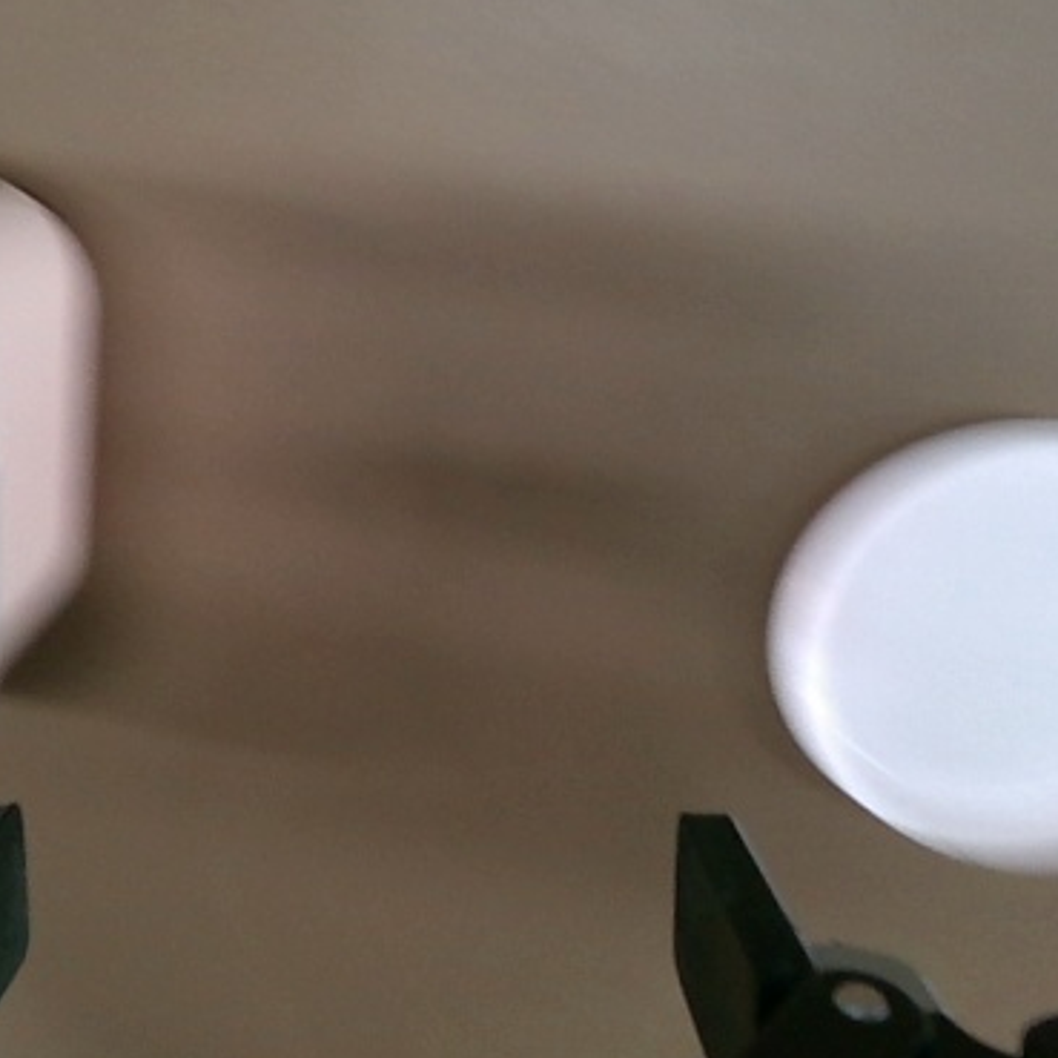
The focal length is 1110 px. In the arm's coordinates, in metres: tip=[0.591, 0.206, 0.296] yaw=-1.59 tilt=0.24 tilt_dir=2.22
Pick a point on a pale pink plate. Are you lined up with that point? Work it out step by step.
Pale pink plate: at (1050, 640)
Going straight down, the gripper lands at: (542, 386)
Gap right in the picture: about 0.207 m
Gap up in the picture: about -0.102 m
Picture right, in the arm's axes = (cos(yaw), sin(yaw)) = (cos(-1.59), sin(-1.59)) = (-0.019, -1.000)
Picture up, in the arm's axes = (-sin(yaw), cos(yaw)) = (1.000, -0.019)
Move = gap right * picture right + gap up * picture up = 0.207 * (-0.019, -1.000) + (-0.102) * (1.000, -0.019) = (-0.106, -0.205) m
Goal = tip + move = (0.591, 0.206) + (-0.106, -0.205) = (0.485, 0.001) m
Length of the move = sqrt((-0.106)^2 + (-0.205)^2) = 0.231 m
Lined up (within 0.02 m)? 0.231 >= 0.02, so no
